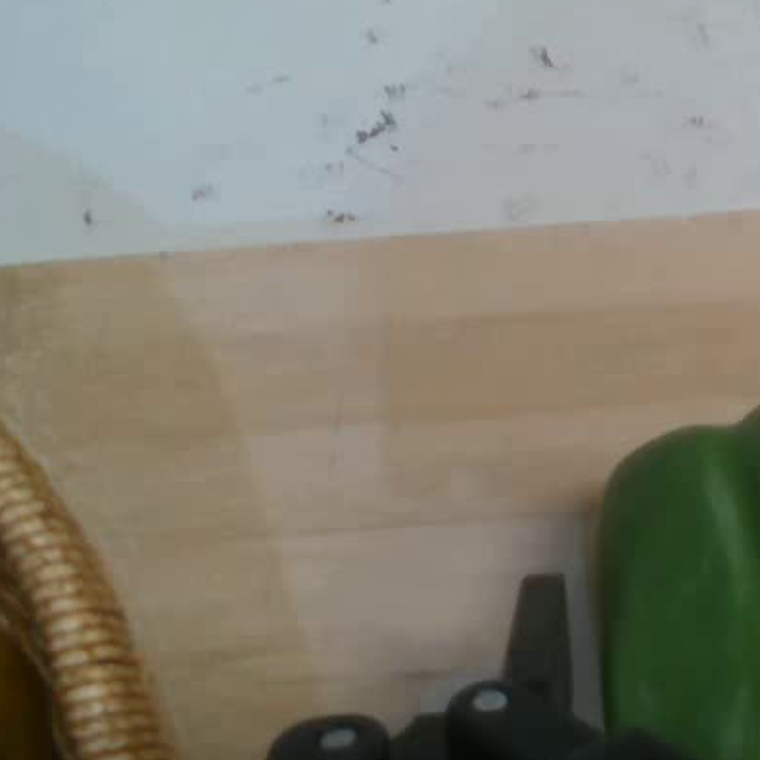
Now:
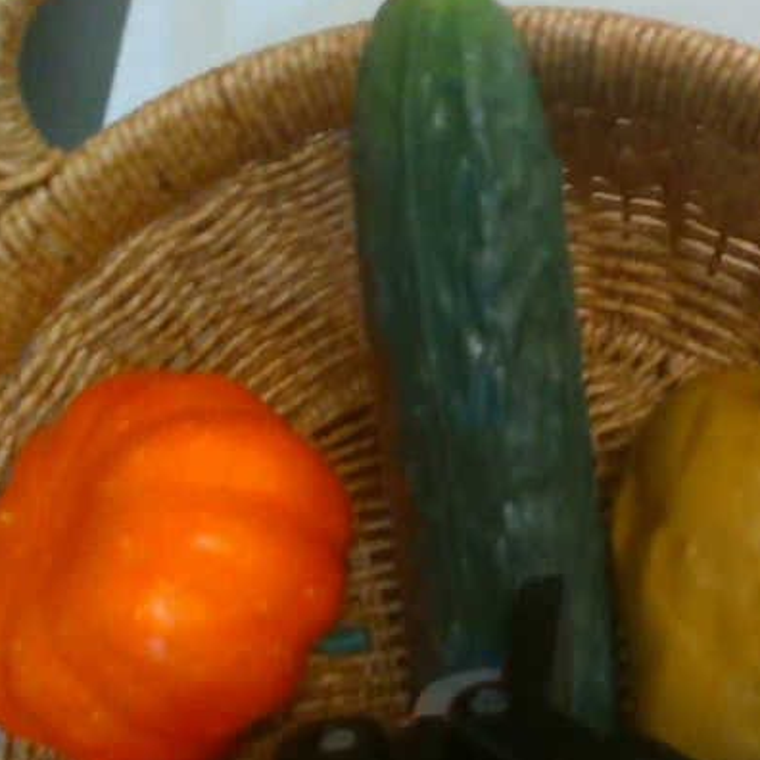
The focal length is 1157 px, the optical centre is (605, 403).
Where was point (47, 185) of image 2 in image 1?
out of view
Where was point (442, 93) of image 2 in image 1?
out of view
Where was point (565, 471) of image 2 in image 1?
out of view
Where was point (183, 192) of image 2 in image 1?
out of view
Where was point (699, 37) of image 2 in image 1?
out of view
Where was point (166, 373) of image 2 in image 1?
out of view
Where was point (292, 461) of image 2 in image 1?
out of view
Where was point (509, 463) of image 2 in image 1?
out of view
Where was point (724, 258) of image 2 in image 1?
out of view
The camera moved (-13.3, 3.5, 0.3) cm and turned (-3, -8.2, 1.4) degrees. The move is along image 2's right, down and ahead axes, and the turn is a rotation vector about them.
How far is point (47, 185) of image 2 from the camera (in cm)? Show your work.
Match in image 1: out of view, so can't triangulate
Estimated depth ≈ 22.6 cm
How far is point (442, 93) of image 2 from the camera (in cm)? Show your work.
Match in image 1: out of view, so can't triangulate
Estimated depth ≈ 19.0 cm
